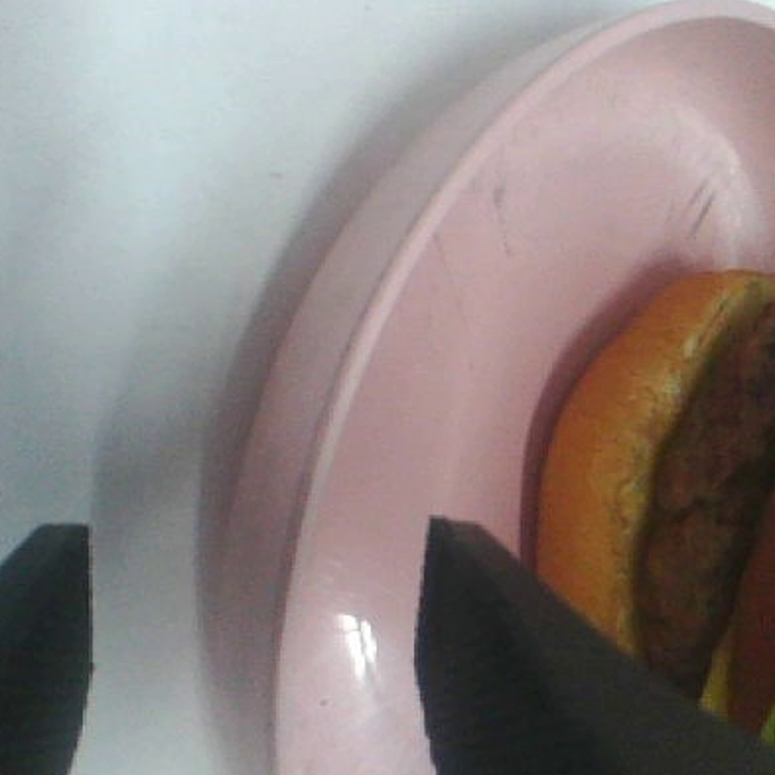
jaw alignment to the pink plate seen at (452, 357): right by 40 millimeters / up by 1 millimeter
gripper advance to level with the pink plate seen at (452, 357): 74 millimeters
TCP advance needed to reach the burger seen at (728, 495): 52 millimeters
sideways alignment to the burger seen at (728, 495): right by 85 millimeters
